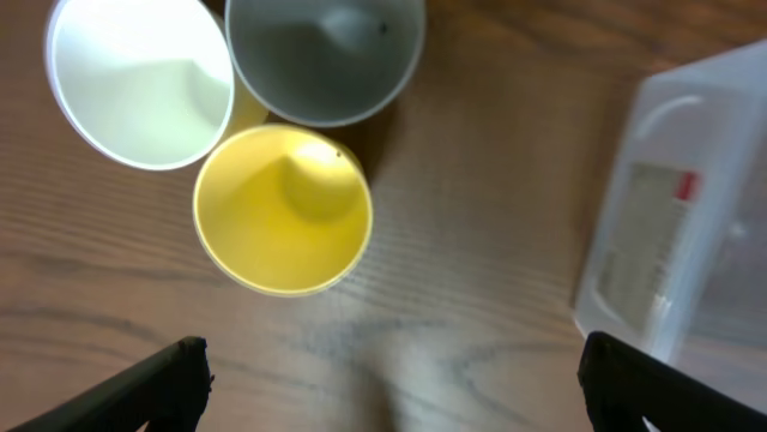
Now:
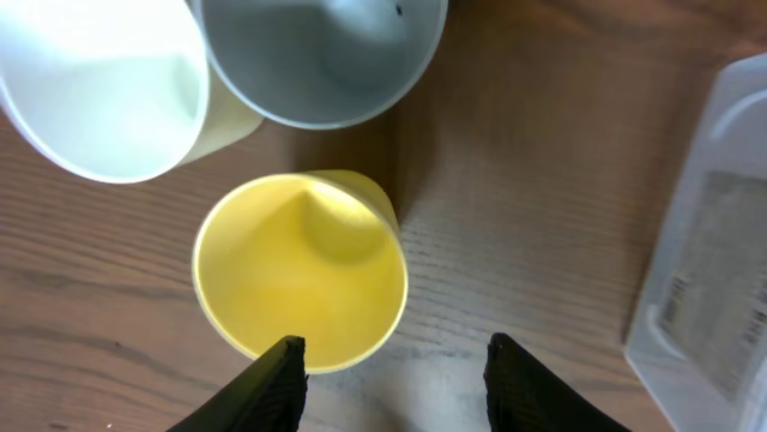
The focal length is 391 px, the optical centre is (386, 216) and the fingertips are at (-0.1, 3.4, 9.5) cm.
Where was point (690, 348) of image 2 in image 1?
[617, 305]
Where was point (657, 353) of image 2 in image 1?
[599, 316]
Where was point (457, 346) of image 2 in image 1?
[433, 316]
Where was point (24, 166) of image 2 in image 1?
[43, 159]
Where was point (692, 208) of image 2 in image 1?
[621, 194]
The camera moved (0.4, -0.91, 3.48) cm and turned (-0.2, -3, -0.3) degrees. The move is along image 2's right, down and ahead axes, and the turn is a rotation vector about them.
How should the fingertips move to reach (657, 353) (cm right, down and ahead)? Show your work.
In image 1: (599, 316)
Lens distortion: small
Corrected for the turn = (599, 316) rotated by (0.2, 3, 0.3) degrees = (626, 319)
Shift in y = 319 - 353 = -34 px
Pixels from centre = 319 - 216 = 103 px
Depth = (focal length × move down - pixels from centre × move ahead) / shift = (391 × (-0.91) - 103 × 3.48) / (-34) = (-355.81 - 358.44) / (-34) = -714.25 / (-34) = 21.0 cm
Right of the camera ≈ 14.7 cm
Down from the camera ≈ 7.5 cm
Offset = (right, down, depth) - fingertips = (14.7, 7.5, 21.0) - (-0.1, 3.4, 9.5) = (14.8, 4.1, 11.5) cm
Would closing now pinch that exact spot? no
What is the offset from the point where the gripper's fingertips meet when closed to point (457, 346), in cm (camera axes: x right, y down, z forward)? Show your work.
In image 1: (433, 316)
Lens distortion: small
Corrected for the turn = (433, 316) rotated by (0.2, 3, 0.3) degrees = (453, 316)
Shift in y = 316 - 346 = -30 px
Pixels from centre = 316 - 216 = 100 px
Depth = (focal length × move down - pixels from centre × move ahead) / shift = (391 × (-0.91) - 100 × 3.48) / (-30) = (-355.81 - 348) / (-30) = -703.81 / (-30) = 23.5 cm
Right of the camera = (x - centre x) × depth / focal length = (457 - 386) × 23.5 / 391 = 4.3 cm
Down from the camera = (y - centre y) × depth / focal length = (346 - 216) × 23.5 / 391 = 7.8 cm
Offset = (right, down, depth) - fingertips = (4.3, 7.8, 23.5) - (-0.1, 3.4, 9.5) = (4.4, 4.4, 14.0) cm
Would closing now pinch that exact spot? no
